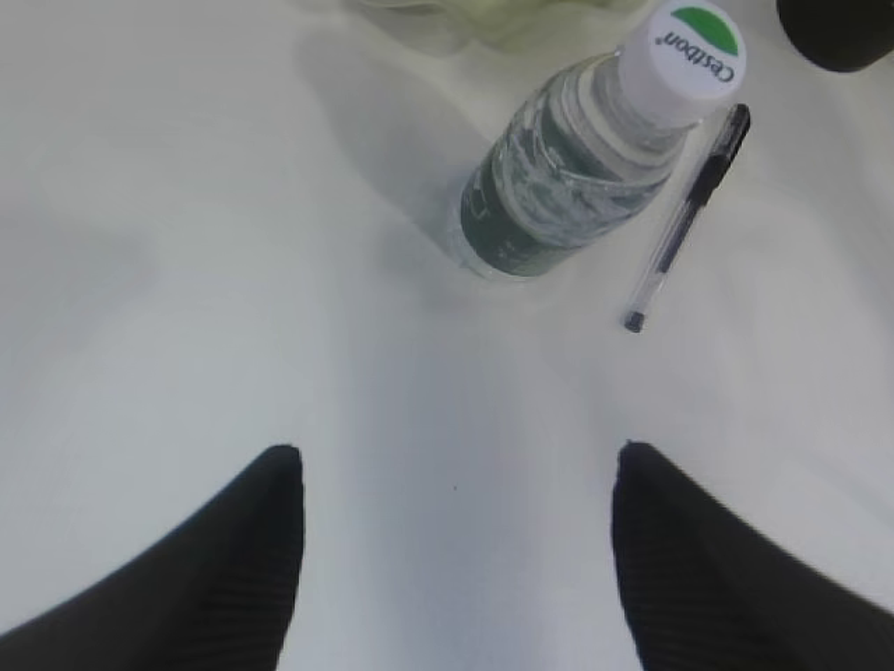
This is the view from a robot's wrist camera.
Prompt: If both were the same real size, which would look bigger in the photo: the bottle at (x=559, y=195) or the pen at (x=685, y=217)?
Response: the bottle

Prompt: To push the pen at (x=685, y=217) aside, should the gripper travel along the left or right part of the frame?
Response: right

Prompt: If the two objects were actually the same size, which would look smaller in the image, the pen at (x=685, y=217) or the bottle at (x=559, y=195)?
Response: the pen

